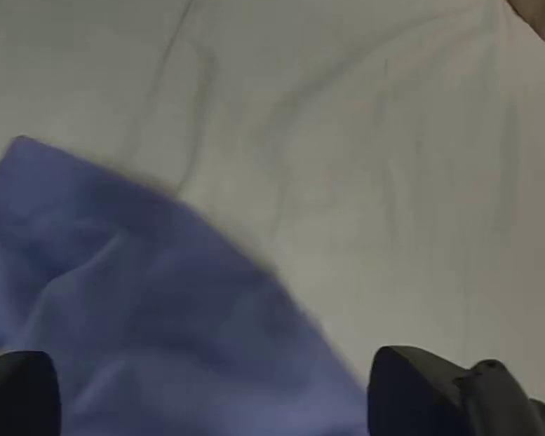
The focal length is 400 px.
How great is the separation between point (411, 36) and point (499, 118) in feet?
0.350

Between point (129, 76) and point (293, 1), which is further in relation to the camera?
point (293, 1)

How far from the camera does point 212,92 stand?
275 millimetres

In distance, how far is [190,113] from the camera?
26.4cm

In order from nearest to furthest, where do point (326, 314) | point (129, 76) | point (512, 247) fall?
point (326, 314), point (512, 247), point (129, 76)

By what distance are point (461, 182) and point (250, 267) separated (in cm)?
15.0

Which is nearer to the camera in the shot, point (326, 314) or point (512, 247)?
point (326, 314)

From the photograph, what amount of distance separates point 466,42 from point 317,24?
0.470 ft

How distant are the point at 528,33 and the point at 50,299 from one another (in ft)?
1.600

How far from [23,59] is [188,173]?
0.217 meters

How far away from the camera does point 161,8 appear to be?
32.9 centimetres

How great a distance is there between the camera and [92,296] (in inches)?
7.55

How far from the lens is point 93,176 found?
0.751 feet

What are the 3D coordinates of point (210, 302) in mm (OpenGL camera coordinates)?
(-31, -43, -199)

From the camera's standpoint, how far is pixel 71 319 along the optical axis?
0.609ft

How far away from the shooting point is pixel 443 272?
0.219 meters

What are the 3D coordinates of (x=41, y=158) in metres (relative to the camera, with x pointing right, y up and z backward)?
(-0.155, 0.038, -0.235)

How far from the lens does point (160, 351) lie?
7.28 inches

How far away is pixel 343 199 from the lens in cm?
23.7

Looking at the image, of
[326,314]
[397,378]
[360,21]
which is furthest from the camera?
[360,21]

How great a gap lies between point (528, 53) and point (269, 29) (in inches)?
10.23

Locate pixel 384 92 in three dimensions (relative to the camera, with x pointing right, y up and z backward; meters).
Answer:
(0.086, 0.091, -0.282)
